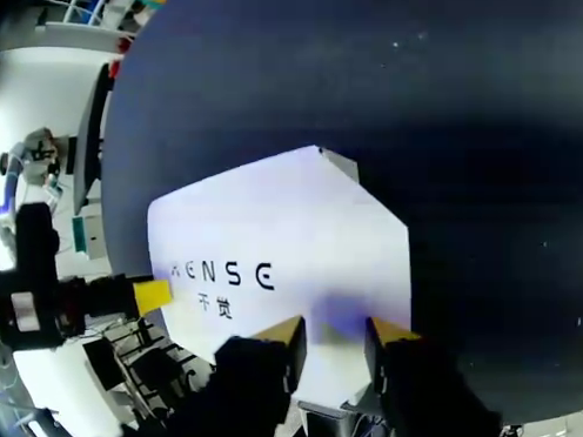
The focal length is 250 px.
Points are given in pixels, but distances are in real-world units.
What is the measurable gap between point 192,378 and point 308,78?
2.934m

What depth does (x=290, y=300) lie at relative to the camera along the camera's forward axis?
0.117m

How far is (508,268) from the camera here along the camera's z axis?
0.306ft

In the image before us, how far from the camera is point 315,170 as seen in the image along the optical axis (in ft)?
0.373

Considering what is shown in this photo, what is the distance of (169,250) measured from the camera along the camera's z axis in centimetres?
19.7

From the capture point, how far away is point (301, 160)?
0.385 feet

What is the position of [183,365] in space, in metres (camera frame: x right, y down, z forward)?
(-1.250, 1.573, 2.170)

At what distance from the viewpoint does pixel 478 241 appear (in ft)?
0.339

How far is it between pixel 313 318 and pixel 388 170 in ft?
0.296

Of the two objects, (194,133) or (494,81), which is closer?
(494,81)

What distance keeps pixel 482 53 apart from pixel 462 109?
44 mm

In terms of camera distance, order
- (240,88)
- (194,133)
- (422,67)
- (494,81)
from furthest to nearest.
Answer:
(194,133) > (240,88) > (422,67) > (494,81)

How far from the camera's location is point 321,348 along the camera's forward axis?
0.111 meters

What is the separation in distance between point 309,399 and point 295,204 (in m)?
0.117

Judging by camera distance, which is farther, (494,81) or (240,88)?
(240,88)

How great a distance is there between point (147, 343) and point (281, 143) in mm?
2712

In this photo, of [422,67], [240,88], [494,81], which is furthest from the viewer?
[240,88]

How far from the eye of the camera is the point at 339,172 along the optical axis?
0.108m

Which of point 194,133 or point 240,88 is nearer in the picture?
point 240,88

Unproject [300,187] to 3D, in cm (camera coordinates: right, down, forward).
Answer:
(0.4, -1.5, 11.6)

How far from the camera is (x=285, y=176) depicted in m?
0.121

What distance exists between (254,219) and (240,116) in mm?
114

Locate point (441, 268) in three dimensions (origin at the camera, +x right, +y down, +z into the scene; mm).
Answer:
(82, 28, 117)
